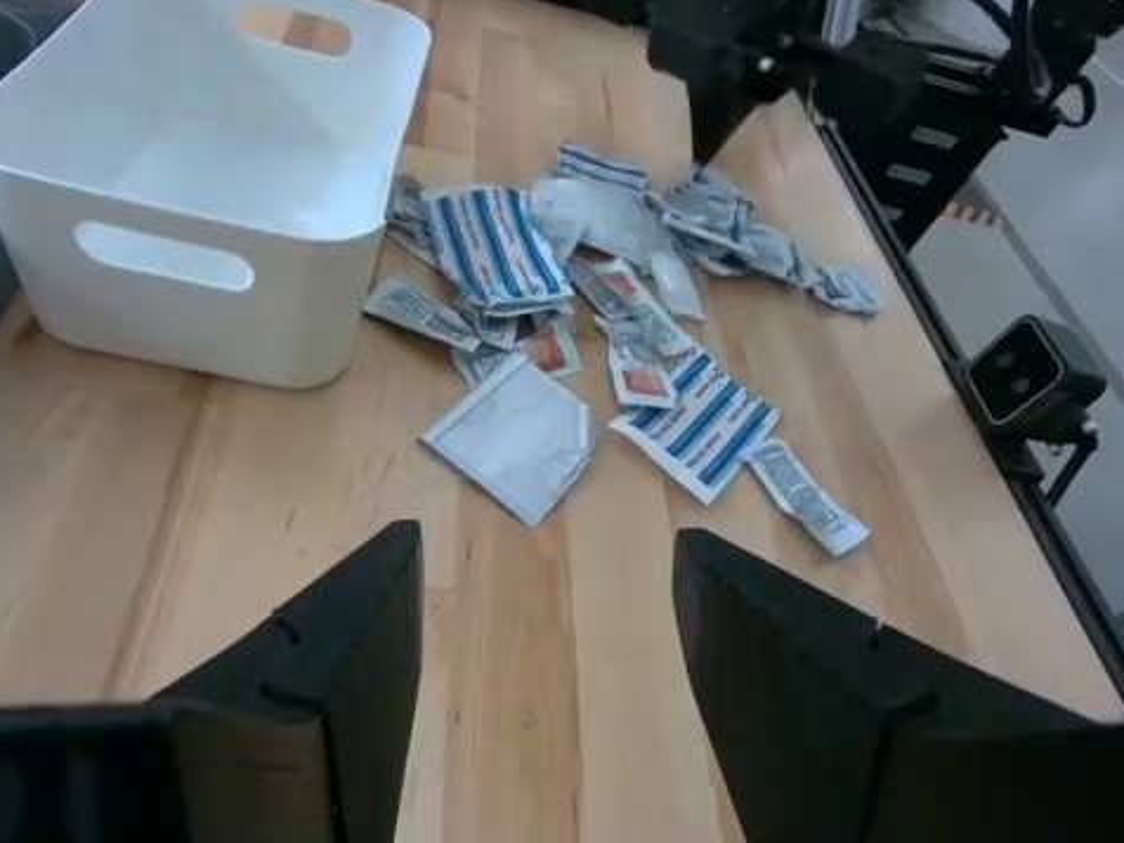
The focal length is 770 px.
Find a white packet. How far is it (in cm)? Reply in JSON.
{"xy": [799, 497], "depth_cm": 32.8}
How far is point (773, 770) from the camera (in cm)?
7.8
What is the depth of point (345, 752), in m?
0.066
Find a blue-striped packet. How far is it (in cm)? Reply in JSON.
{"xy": [494, 253], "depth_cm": 36.0}
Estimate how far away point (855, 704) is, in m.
0.064
